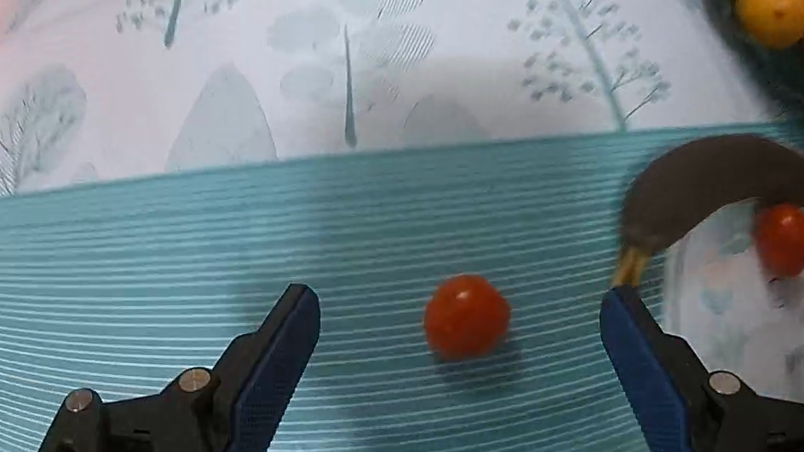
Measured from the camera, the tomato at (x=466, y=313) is 14 cm away.
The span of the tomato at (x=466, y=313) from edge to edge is 3 cm.
